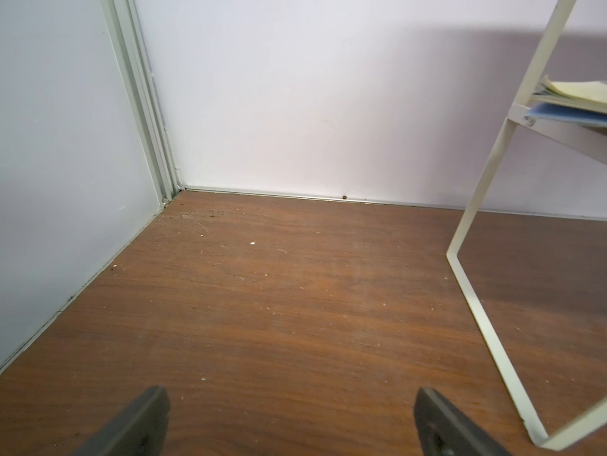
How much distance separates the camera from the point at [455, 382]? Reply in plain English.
235 mm or so.

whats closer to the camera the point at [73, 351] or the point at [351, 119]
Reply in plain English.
Should be the point at [73, 351].

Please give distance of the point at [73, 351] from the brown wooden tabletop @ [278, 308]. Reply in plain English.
I get 200 mm.

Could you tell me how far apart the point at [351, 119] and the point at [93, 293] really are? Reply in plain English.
Looks like 426 mm.

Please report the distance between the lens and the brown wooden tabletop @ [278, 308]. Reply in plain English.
Around 278 mm.

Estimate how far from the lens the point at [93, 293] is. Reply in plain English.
Depth: 279 mm.

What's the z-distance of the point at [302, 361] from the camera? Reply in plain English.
About 234 mm.

